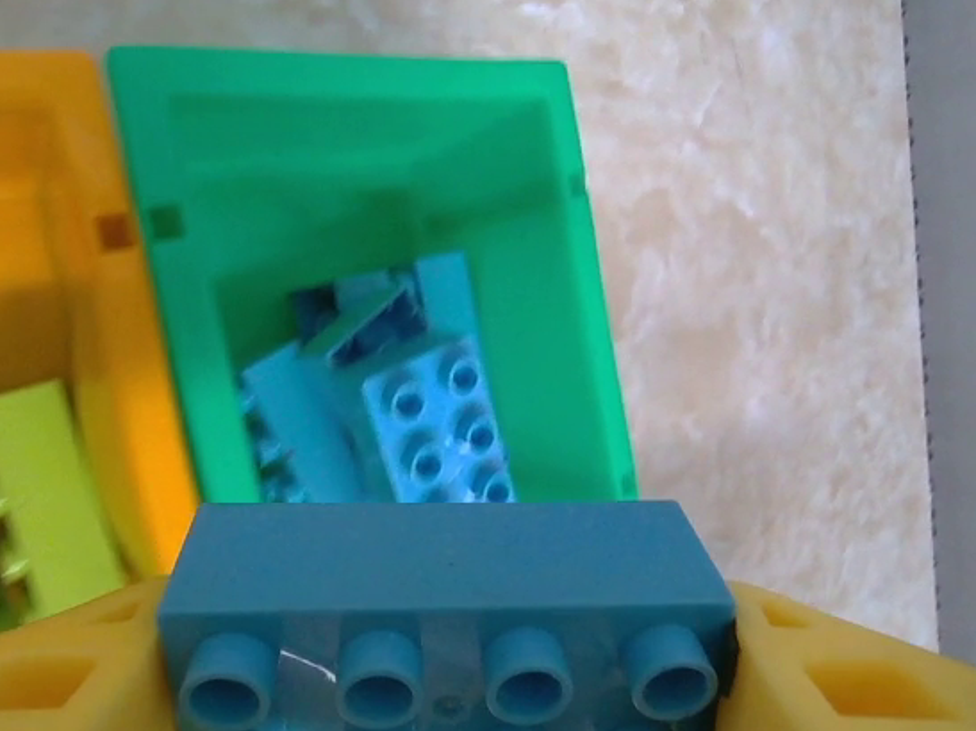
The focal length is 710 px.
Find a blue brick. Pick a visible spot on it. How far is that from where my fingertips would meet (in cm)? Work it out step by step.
Where the fingertips would meet: pixel (447, 622), depth ≈ 9.4 cm
Blue brick: pixel (395, 610), depth ≈ 7.5 cm
Ahead = object depth - fingertip depth = 7.5 - 9.4 = -1.9 cm
Right of the fingertips ≈ -0.6 cm
Down from the fingertips ≈ -0.8 cm
Distance = √(ahead² + right² + down²) = √((-1.9)² + (-0.6)² + (-0.8)²) = 2.1 cm
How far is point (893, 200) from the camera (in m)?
0.45
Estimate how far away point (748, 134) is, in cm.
36.6
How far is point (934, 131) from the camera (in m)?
0.50
